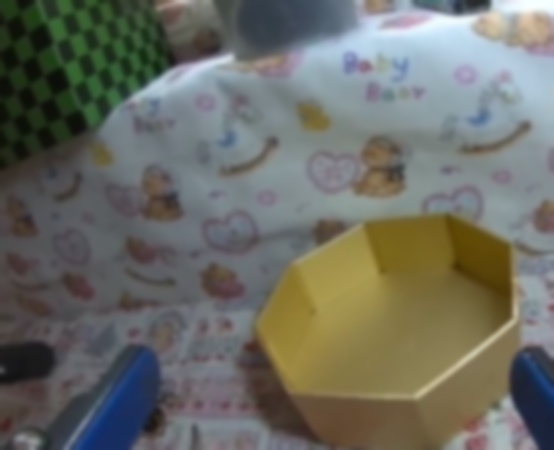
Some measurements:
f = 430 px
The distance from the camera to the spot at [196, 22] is 30.1 cm.
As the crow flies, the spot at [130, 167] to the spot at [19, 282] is 18.7 cm.
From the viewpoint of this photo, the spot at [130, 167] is 24.8 cm away.
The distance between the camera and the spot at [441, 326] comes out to 20.1 cm.
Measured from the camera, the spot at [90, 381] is 25.9 cm away.
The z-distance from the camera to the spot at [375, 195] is 23.3 cm.
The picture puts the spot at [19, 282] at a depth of 33.3 cm.
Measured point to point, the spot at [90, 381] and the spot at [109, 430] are 20.7 cm apart.
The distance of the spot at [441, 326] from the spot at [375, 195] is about 8.0 cm.
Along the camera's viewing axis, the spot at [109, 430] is 8.3 cm out.
